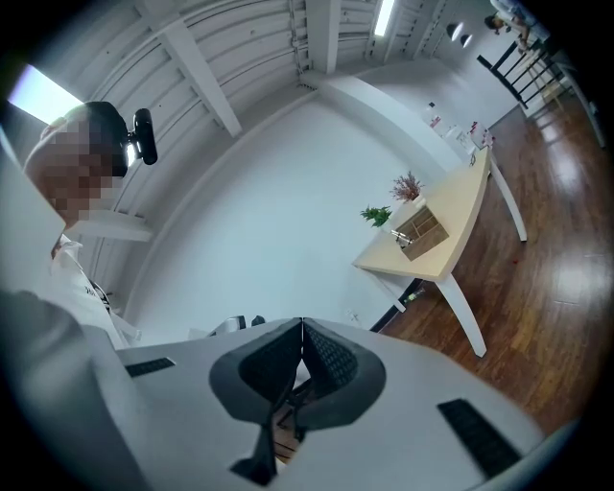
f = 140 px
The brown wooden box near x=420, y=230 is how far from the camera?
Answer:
~51 cm
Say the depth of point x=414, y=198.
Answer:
~84 cm
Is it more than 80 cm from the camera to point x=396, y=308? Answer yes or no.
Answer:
Yes
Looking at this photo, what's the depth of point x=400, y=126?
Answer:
~117 cm
